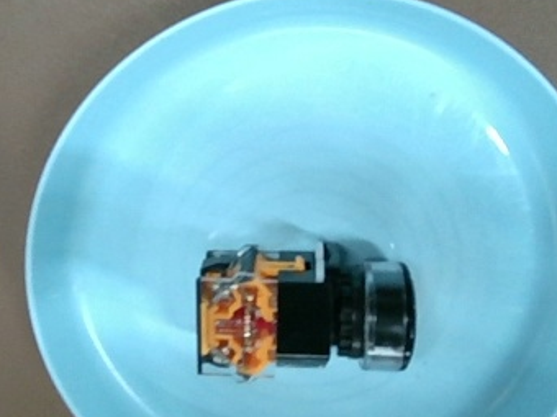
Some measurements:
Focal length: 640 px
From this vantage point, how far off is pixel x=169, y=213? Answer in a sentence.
Pixel x=169, y=213 lies at roughly 21.2 cm from the camera.
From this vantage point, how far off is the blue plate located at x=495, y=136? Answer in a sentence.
The blue plate located at x=495, y=136 lies at roughly 20.5 cm from the camera.
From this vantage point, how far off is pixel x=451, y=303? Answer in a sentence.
Pixel x=451, y=303 lies at roughly 22.3 cm from the camera.
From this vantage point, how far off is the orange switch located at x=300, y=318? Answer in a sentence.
The orange switch located at x=300, y=318 lies at roughly 19.2 cm from the camera.
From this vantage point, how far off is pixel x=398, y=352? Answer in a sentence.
Pixel x=398, y=352 lies at roughly 19.4 cm from the camera.
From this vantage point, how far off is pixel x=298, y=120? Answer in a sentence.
Pixel x=298, y=120 lies at roughly 20.5 cm from the camera.
